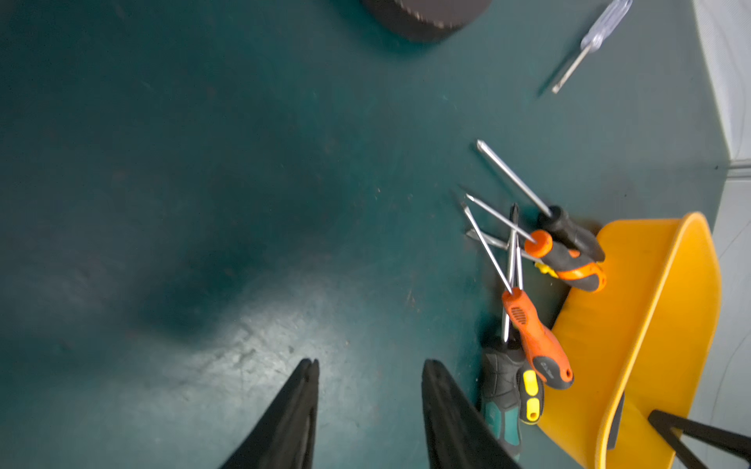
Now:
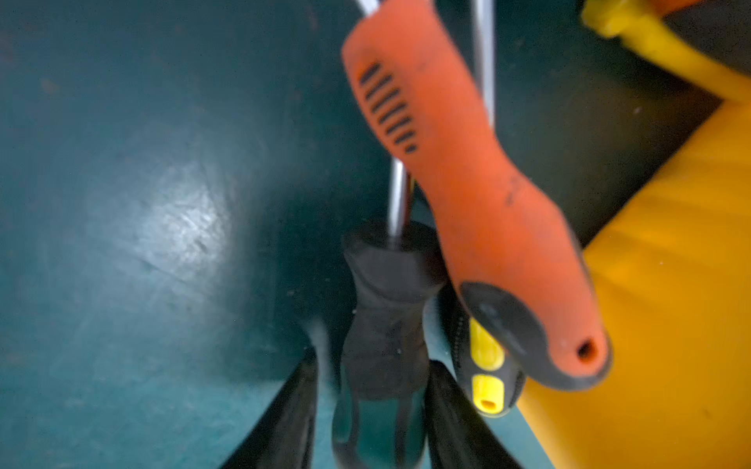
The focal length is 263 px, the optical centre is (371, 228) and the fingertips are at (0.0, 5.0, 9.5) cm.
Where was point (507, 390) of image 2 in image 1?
[540, 405]
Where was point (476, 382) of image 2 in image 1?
[528, 403]
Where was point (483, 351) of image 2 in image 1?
[531, 391]
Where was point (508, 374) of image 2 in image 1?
[540, 396]
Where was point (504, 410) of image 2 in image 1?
[539, 417]
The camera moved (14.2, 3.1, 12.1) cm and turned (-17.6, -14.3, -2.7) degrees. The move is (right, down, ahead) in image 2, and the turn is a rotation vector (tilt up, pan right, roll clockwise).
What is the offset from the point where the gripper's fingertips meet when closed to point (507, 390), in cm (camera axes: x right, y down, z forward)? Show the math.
Same point in image 1: (540, 405)
Lens distortion: small
Without the rotation = (540, 405) rotated by (17.6, 14.3, 2.7) degrees = (605, 336)
Shift in x = 605 - 507 = 98 px
Pixels from centre = 605 - 371 = 234 px
Depth = (focal length × move right - pixels from centre × move ahead) / shift = (263 × 14.2 - 234 × 12.1) / 98 = (3734.6 - 2831.4) / 98 = 903.2 / 98 = 9.2 cm
Right of the camera ≈ 4.7 cm
Down from the camera ≈ 5.3 cm
From the fingertips = (right, down, depth) - fingertips = (4.7, 5.3, 9.2) - (0.0, 5.0, 9.5) = (4.7, 0.3, -0.3) cm
Would the fingertips close on that exact spot? maybe
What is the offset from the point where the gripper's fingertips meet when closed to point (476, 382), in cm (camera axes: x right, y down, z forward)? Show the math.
Same point in image 1: (528, 403)
Lens distortion: small
Without the rotation = (528, 403) rotated by (17.6, 14.3, 2.7) degrees = (591, 332)
Shift in x = 591 - 476 = 115 px
Pixels from centre = 591 - 371 = 220 px
Depth = (focal length × move right - pixels from centre × move ahead) / shift = (263 × 14.2 - 220 × 12.1) / 115 = (3734.6 - 2662) / 115 = 1072.6 / 115 = 9.3 cm
Right of the camera ≈ 3.7 cm
Down from the camera ≈ 5.1 cm
From the fingertips = (right, down, depth) - fingertips = (3.7, 5.1, 9.3) - (0.0, 5.0, 9.5) = (3.7, 0.1, -0.2) cm
Would the fingertips close on that exact spot? maybe
